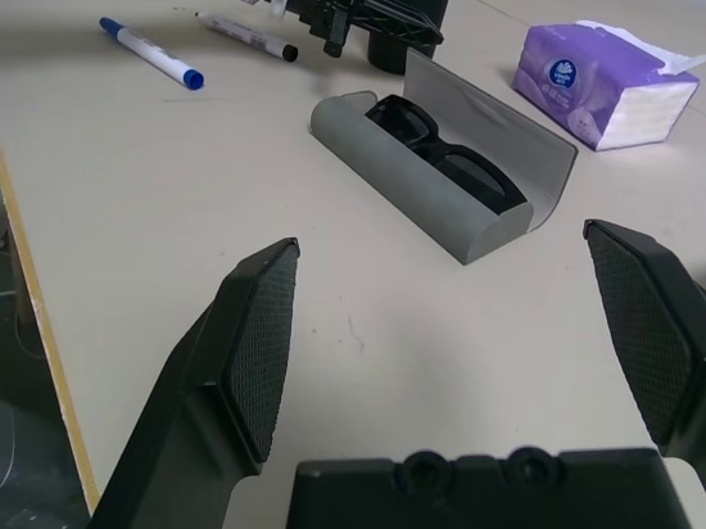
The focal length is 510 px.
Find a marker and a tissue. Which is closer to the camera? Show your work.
Marker: pixel (261, 41), depth ≈ 44.8 cm
Tissue: pixel (618, 90), depth ≈ 38.8 cm
Comparison: 38.8 < 44.8
Answer: tissue
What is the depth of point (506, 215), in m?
0.281
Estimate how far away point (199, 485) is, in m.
0.079
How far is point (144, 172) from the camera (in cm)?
29.5
